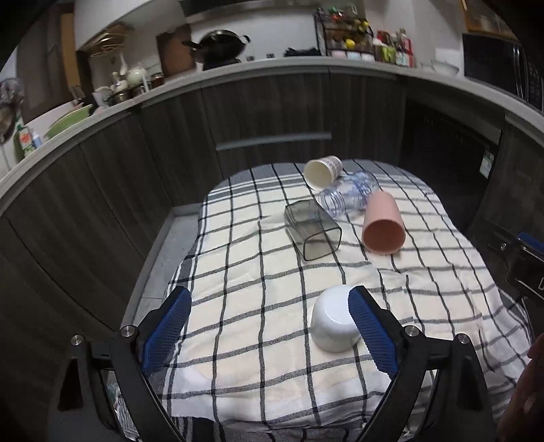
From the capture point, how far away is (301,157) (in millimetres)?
1043

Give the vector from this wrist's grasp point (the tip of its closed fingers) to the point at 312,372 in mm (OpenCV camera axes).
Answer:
(52, 132, 69)

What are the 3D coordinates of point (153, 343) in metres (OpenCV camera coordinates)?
(-0.044, 0.043, 0.062)

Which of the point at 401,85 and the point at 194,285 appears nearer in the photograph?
the point at 194,285

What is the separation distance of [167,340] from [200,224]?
38.1cm

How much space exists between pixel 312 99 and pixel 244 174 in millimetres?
585

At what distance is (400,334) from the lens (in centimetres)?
6.3

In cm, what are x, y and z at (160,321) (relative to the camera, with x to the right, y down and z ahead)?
(-4.6, 3.8, 7.3)

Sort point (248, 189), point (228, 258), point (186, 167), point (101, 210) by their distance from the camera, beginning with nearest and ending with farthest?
point (228, 258) → point (248, 189) → point (101, 210) → point (186, 167)

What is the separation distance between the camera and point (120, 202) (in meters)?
0.763

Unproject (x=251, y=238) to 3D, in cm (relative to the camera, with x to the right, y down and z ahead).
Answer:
(-3.3, 1.4, 38.5)

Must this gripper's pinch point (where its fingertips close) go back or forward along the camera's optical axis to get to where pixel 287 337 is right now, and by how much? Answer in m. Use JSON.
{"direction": "forward", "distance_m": 0.110}

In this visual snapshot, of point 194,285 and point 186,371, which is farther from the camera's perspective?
point 194,285

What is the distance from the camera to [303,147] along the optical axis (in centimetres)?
100.1

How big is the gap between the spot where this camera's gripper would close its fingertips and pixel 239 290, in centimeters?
18.7

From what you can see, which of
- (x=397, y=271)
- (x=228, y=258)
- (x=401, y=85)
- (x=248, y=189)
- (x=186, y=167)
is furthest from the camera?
(x=186, y=167)

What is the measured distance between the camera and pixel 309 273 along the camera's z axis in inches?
12.29

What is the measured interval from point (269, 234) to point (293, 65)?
2.685ft

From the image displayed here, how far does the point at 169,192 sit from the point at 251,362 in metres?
1.208

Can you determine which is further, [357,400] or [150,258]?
[150,258]

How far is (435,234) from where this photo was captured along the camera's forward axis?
0.324 metres

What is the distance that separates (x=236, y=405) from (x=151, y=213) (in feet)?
3.570

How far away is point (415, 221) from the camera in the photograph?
1.183 ft

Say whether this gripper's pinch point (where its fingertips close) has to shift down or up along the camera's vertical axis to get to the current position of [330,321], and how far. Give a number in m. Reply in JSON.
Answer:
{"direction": "down", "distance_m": 0.056}

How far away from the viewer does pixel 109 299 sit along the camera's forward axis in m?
0.627

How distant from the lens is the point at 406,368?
0.151 ft

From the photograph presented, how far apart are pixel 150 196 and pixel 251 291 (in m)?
0.995
